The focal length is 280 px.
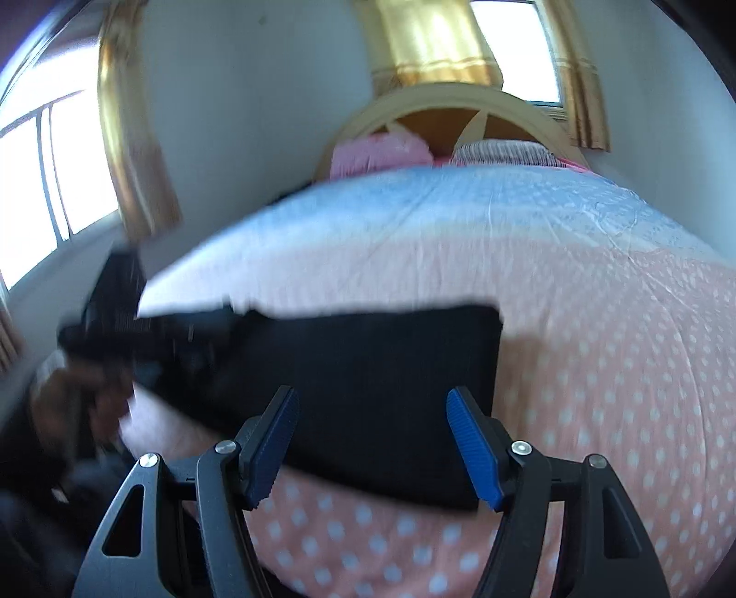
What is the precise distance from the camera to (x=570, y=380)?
151 mm

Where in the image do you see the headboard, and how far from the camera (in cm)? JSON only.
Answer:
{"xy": [442, 106], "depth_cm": 138.3}

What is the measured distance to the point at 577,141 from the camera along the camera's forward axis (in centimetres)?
115.3

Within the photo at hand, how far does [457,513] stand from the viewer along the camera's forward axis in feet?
0.370

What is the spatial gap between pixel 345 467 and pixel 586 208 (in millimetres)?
678

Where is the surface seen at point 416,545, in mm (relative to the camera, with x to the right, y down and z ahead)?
(23, 113, 104)

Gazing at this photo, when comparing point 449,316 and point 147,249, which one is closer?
point 449,316

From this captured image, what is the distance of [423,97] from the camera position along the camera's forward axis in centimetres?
138.3

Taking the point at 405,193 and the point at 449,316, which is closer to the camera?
the point at 449,316

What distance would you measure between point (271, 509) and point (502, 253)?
367 mm

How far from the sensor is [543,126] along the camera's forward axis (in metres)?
1.209

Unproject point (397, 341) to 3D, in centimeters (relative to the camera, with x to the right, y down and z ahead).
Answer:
(1.9, 1.8, 20.1)

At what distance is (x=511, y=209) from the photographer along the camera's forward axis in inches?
19.59

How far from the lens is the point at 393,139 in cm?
135.0

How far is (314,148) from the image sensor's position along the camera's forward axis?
1877 millimetres

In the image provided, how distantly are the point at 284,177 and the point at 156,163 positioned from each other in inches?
44.70

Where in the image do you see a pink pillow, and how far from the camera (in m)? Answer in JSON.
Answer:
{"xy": [382, 152], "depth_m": 1.338}

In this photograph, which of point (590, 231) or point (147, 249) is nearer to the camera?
point (590, 231)

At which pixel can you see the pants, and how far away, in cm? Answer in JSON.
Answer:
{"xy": [391, 368], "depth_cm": 18.6}

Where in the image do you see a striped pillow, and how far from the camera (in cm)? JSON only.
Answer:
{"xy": [502, 152], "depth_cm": 120.3}

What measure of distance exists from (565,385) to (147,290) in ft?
2.953
